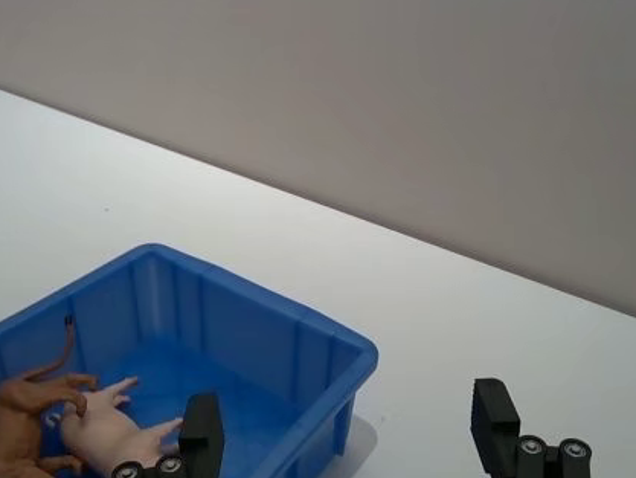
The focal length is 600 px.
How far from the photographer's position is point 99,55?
69.9 centimetres

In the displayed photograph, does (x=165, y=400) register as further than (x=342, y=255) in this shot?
No

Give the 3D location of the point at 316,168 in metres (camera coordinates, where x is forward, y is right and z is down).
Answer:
(0.602, -0.001, -0.070)

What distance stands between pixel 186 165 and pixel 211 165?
27mm

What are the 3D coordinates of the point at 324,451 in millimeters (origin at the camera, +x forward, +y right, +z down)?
(320, 3, 114)

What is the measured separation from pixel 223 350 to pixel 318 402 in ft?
0.39

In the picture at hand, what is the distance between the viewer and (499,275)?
1.710 feet

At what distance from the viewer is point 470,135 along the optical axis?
0.50 metres

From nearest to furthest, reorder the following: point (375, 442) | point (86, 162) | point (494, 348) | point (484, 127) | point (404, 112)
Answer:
point (375, 442)
point (494, 348)
point (484, 127)
point (404, 112)
point (86, 162)

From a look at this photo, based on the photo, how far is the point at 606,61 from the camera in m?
0.42

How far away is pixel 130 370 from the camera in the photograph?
0.39 m

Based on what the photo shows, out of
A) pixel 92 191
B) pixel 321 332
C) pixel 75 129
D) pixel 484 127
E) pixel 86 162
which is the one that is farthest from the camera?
pixel 75 129

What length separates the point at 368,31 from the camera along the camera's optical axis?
51.3 centimetres

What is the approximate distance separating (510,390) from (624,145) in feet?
0.66

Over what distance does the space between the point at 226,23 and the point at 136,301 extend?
316 mm

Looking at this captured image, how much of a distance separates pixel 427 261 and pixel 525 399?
0.17 meters

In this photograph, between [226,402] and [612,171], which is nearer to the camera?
[226,402]

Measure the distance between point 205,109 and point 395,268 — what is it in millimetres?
280

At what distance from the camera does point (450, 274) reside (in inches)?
20.40

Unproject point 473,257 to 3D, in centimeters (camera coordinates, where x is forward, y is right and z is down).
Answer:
(54.8, 14.3, 1.7)

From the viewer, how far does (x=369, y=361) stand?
0.31 metres

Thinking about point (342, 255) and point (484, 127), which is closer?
point (484, 127)

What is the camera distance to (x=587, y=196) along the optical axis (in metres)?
0.47
